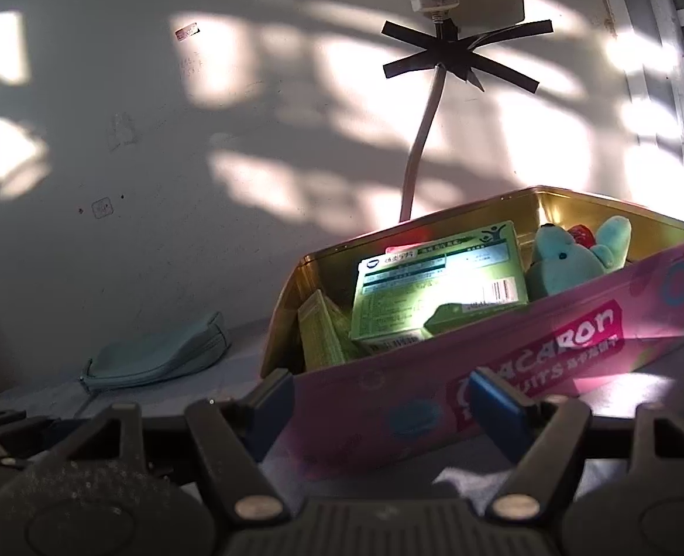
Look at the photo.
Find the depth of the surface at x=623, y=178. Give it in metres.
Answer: approximately 0.513 metres
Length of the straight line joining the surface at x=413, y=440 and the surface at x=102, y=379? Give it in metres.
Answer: approximately 0.414 metres
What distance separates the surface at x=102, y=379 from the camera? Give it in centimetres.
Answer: approximately 46.8 centimetres
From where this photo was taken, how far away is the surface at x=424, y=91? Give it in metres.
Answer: approximately 0.488 metres
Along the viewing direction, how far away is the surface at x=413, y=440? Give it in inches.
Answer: approximately 9.0 inches
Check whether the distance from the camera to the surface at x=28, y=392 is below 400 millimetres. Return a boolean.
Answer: false
